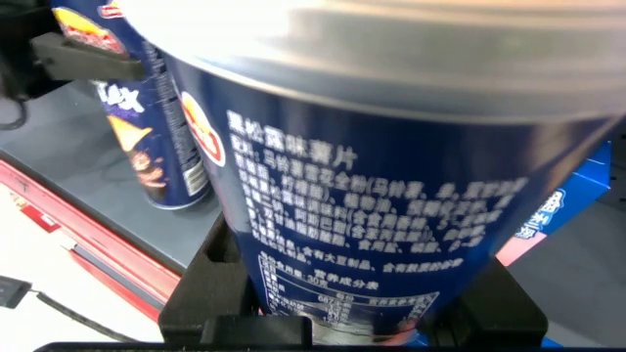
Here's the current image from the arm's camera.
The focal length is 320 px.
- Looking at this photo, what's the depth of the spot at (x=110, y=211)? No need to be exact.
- Around 339mm.
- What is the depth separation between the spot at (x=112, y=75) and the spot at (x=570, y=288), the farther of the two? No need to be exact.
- Around 78mm.
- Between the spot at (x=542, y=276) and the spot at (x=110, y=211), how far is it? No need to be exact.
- Around 428mm.
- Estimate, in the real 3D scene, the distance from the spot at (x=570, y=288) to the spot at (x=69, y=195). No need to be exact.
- Around 505mm.
